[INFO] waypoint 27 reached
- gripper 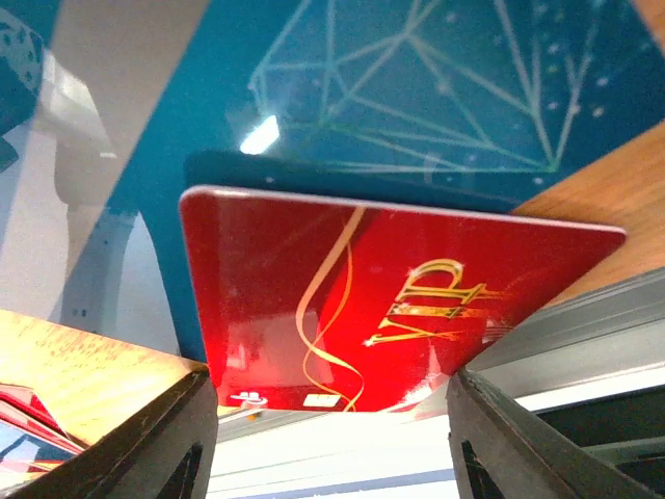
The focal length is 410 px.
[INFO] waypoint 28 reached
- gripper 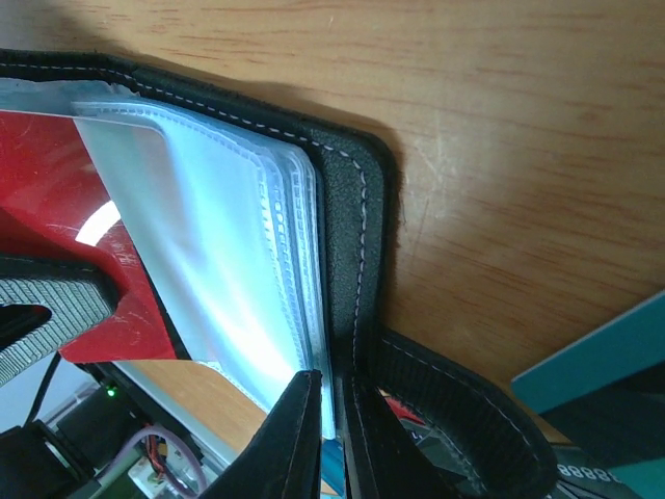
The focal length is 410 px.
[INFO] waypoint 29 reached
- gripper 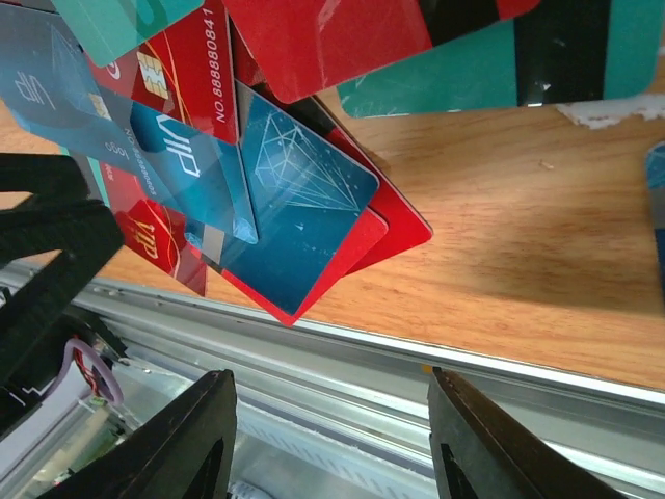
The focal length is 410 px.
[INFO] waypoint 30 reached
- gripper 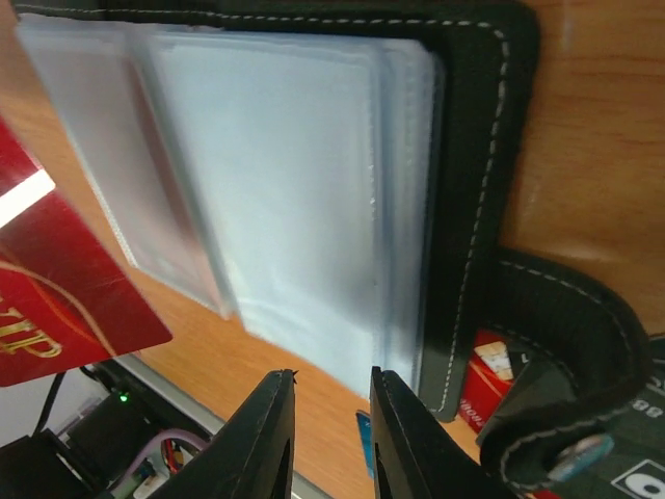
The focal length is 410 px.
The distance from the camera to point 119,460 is 356mm.
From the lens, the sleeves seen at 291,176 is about 89mm away.
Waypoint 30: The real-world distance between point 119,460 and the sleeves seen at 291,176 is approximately 379mm.
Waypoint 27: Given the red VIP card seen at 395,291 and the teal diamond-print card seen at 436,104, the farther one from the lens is the red VIP card.
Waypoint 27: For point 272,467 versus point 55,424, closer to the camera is point 55,424.
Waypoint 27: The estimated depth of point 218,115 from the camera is 40mm.
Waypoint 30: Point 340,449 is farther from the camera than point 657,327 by 120mm.
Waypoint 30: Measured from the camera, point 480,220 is 72mm away.
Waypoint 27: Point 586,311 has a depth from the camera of 78mm.
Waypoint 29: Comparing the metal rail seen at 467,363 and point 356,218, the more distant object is the metal rail seen at 467,363.
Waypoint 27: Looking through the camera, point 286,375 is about 89mm away.
